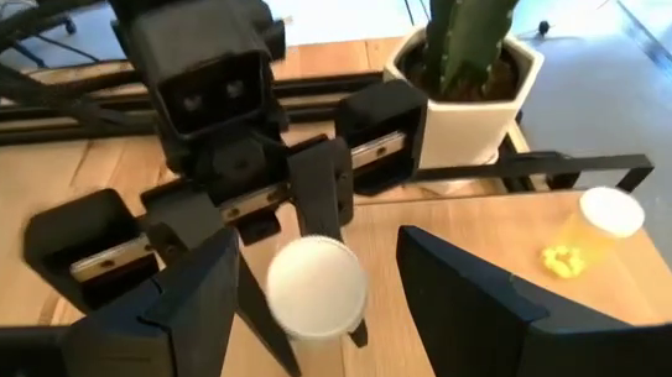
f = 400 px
<question>Width of the white cap at (316, 292) greater than 1 cm?
[A] Yes [B] No</question>
<answer>A</answer>
